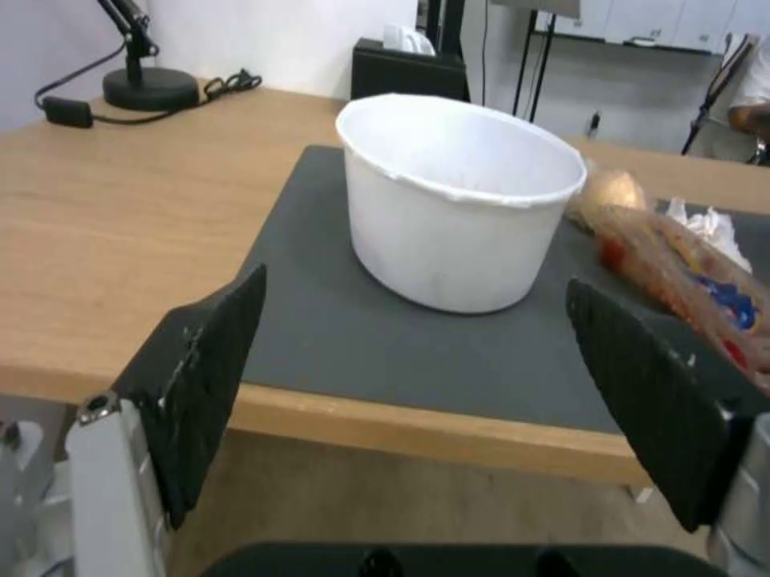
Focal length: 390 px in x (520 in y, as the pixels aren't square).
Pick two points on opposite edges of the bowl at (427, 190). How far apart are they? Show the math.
Physical size ≈ 18.4 cm
Edges: (344, 149), (547, 250)
Apparent size = √((547 − 344)² + (250 − 149)²) = 227 px
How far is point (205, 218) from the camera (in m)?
0.41
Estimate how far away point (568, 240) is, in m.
0.46
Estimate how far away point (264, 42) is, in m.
0.80
